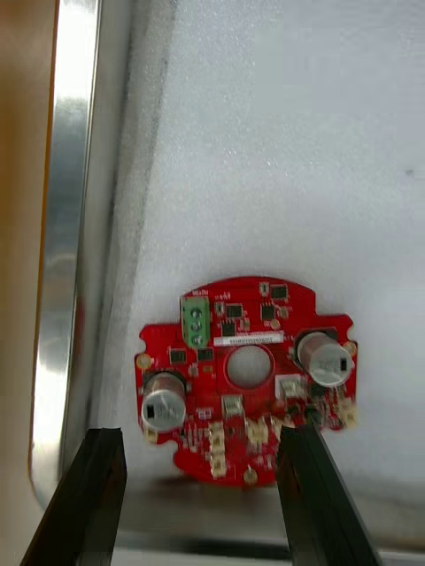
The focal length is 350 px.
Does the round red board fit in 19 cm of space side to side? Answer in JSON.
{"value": true}
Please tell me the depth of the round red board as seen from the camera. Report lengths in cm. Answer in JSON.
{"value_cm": 13.8}
